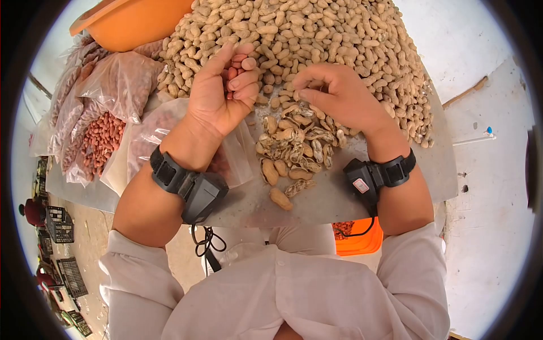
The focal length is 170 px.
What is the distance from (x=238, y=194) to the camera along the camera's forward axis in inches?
9.80

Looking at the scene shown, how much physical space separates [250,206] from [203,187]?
90 millimetres

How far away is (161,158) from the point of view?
0.541 ft

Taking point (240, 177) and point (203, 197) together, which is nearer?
point (203, 197)

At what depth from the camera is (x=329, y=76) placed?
172 millimetres

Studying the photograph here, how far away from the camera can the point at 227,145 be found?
22.6cm

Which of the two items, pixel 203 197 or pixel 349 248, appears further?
pixel 349 248

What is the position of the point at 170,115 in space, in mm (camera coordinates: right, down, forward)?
(-169, -87, 234)

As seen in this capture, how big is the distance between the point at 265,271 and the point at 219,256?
0.275m

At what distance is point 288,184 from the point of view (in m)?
0.252

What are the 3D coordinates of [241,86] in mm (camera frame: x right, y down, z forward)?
(-39, -97, 183)

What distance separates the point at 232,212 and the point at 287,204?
79 millimetres

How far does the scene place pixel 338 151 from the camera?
0.271 m

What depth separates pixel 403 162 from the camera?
0.174 metres

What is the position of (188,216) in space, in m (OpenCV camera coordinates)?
(-0.103, 0.056, 0.182)

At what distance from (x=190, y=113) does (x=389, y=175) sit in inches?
10.03

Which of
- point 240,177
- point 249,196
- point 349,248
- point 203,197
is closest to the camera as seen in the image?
point 203,197

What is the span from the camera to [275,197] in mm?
236

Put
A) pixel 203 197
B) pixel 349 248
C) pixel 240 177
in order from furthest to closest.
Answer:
pixel 349 248 > pixel 240 177 > pixel 203 197

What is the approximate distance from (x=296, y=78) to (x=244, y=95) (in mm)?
74

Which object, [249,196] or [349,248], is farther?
[349,248]

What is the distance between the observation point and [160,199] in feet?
0.546

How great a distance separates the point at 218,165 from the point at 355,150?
220 millimetres
